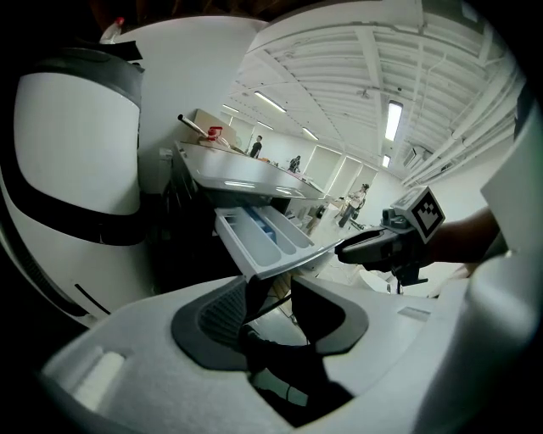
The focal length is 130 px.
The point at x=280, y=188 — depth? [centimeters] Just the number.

33.4

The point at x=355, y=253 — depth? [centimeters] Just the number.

17.2

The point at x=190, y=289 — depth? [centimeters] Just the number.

7.0

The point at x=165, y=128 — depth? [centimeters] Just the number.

92.6

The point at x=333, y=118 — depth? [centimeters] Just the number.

298.2

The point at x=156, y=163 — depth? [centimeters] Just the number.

104.1

